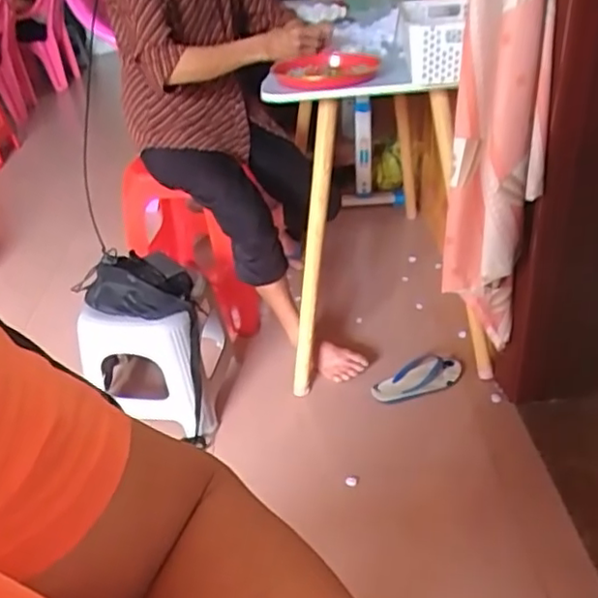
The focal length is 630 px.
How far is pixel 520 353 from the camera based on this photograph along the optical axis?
147.8cm

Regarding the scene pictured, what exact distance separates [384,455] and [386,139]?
1545 mm

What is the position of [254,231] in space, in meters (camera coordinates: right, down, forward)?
(-0.100, -0.152, 1.423)

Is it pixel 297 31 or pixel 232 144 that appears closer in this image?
pixel 297 31

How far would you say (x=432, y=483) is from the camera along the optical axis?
1333mm

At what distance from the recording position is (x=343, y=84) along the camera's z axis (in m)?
1.189

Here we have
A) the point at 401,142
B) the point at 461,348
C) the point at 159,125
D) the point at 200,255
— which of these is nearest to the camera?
the point at 159,125

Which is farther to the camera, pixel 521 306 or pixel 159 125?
pixel 159 125

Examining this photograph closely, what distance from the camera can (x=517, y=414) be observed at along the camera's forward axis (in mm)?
1441

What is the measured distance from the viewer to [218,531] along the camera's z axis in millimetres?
285

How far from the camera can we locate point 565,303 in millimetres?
1356

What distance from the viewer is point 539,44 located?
38.69 inches

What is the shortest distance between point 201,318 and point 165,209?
2.050ft

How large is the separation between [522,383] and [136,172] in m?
1.082

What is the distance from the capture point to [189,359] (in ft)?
4.451

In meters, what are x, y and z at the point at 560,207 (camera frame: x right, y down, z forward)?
(0.506, -0.177, 1.216)

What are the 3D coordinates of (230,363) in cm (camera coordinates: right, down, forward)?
(-17.5, 16.5, 161.8)

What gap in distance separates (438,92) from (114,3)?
0.711m

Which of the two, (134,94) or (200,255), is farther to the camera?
(200,255)

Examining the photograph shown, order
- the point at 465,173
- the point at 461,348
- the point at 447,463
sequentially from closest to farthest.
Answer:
1. the point at 465,173
2. the point at 447,463
3. the point at 461,348

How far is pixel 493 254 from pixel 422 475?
0.504 meters

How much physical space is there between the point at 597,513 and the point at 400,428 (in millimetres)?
442

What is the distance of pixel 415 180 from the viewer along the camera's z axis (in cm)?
262.2
